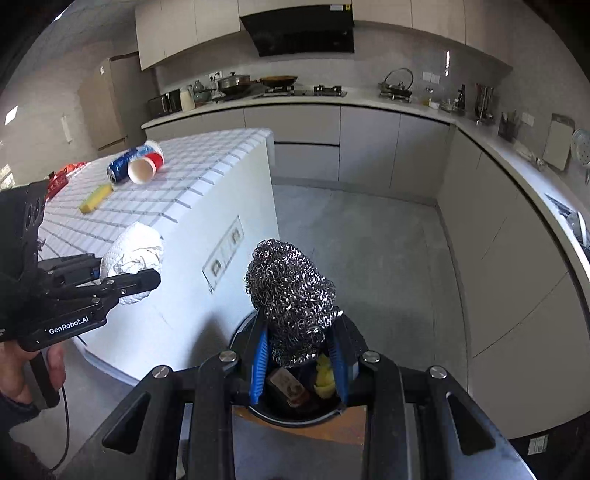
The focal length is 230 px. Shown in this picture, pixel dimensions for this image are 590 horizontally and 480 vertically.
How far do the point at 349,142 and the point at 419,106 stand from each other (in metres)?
0.696

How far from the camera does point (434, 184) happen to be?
5.016 feet

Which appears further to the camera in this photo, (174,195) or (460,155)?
(460,155)

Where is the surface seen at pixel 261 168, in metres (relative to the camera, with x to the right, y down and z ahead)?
(-0.103, -0.250, 0.620)

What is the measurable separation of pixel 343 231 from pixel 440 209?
33.72 inches

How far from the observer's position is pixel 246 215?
0.601 m

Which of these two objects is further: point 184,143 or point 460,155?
point 460,155

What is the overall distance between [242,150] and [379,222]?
4.264 feet

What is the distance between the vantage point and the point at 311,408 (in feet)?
1.507

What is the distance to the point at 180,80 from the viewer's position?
5.850 feet

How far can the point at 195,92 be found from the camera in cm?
166.2

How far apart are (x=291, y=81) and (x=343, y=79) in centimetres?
47.2

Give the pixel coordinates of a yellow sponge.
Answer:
(96, 198)

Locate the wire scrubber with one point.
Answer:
(291, 292)

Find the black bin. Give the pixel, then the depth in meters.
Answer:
[295, 410], 0.453 meters

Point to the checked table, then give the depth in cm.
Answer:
[192, 174], 41.4 cm

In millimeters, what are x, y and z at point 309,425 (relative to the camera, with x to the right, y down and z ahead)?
(18, 251, 266)

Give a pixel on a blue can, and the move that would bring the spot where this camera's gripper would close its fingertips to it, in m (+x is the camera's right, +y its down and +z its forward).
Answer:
[119,167], offset (-0.488, -0.275, 0.313)

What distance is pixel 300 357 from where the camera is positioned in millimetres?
112

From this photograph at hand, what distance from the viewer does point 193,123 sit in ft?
5.469

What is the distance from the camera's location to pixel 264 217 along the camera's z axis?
2.400ft

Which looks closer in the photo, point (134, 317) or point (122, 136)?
point (134, 317)
